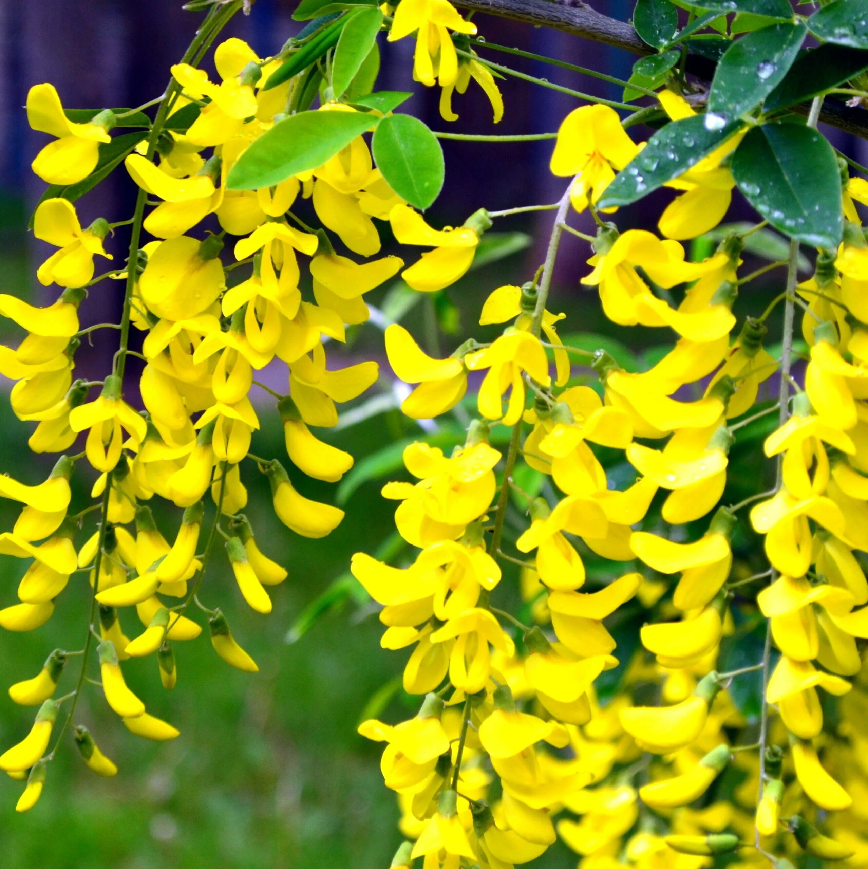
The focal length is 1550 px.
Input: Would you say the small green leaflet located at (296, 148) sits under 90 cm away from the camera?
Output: yes
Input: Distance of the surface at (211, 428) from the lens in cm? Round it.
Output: 39
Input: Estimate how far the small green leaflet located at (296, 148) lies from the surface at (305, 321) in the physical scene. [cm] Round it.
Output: 5
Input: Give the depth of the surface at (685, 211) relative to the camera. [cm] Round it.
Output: 36
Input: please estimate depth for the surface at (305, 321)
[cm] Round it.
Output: 38
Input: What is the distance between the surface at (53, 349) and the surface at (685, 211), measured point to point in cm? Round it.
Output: 16
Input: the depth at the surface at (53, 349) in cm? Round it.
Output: 40
